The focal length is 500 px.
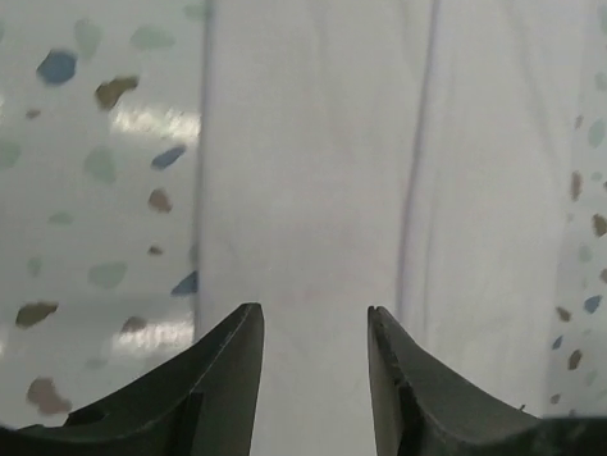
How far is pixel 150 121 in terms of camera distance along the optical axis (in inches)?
8.62

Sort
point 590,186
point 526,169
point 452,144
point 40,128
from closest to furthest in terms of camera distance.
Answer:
1. point 40,128
2. point 452,144
3. point 526,169
4. point 590,186

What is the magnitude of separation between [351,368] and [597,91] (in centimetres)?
25.0

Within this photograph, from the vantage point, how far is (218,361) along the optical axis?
99mm

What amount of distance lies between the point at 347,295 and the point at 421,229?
5.7 centimetres

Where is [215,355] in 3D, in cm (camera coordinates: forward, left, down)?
(10.3, 1.8, 2.6)

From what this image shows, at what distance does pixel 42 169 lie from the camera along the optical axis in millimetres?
205

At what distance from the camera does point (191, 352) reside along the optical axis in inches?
4.15

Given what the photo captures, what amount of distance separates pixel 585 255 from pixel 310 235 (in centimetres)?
21.1

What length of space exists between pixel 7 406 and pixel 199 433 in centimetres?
16.7

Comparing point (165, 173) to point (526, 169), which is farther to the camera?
point (526, 169)

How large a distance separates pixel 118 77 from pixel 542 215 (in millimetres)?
259

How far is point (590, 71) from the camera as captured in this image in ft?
1.054

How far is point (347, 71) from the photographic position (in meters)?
0.252

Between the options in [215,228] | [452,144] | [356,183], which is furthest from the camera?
[452,144]

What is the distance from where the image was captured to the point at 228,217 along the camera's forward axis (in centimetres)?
23.5

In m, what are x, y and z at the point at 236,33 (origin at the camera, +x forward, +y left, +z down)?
(0.230, 0.030, -0.088)

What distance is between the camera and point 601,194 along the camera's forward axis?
0.335 m

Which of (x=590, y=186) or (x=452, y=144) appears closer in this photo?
(x=452, y=144)

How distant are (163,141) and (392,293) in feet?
0.466

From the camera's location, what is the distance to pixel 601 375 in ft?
1.150

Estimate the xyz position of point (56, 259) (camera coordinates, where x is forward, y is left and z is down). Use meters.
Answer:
(0.210, 0.100, 0.013)

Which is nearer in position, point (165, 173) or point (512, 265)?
point (165, 173)
